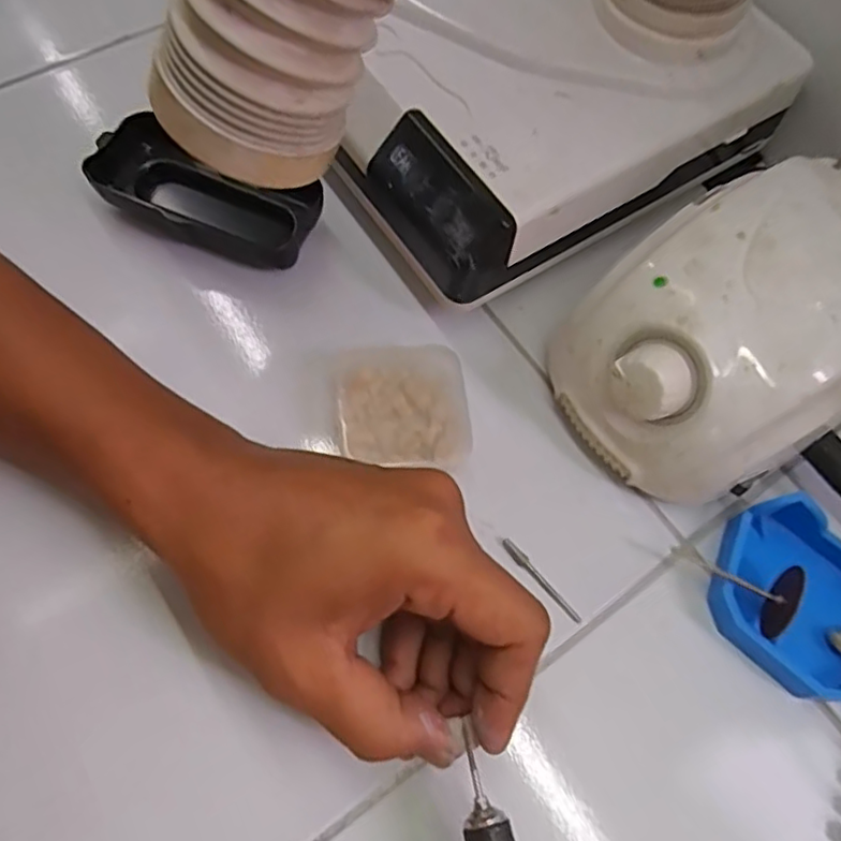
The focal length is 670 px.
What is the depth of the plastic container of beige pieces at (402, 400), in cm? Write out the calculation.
Edge pixels: (334, 408), (468, 408)
Physical span ≈ 5.8 cm
Span in pixels = 468 - 334 = 134 px
Depth = focal length × physical span / span in pixels = 670 × 5.8 / 134 = 29.0 cm
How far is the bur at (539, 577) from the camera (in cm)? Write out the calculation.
Edge pixels: (502, 539), (582, 620)
Physical span ≈ 4.7 cm
Span in pixels = √((582 - 502)² + (620 - 539)²) = 114 px
Depth = focal length × physical span / span in pixels = 670 × 4.7 / 114 = 27.6 cm
